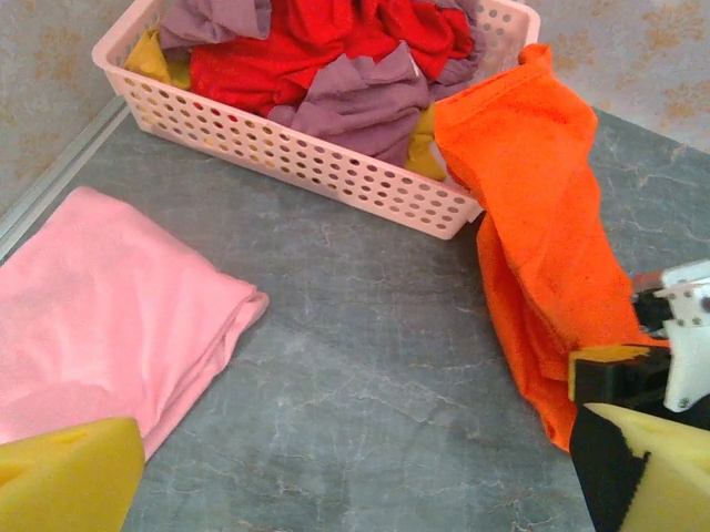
[request] Hey, quick one: is the red shirt @ (300, 44) or the pink lattice basket @ (334, 167) farther from the gripper's fingertips?
[reply] The red shirt
[request] which side of the image does the yellow shirt @ (149, 49) need to move toward to line up with the gripper?
[reply] Right
[request] Could you check if the mauve shirt @ (355, 105) is to the left or right of the yellow shirt @ (149, 49) in this image?
[reply] Right
[request] Picture-wise, does getting the yellow shirt @ (149, 49) to the pink lattice basket @ (334, 167) require moving it down or up?
[reply] Down
[request] is the robot's hand on the left or right of the pink t-shirt @ (100, 309) in this shot?
[reply] Right
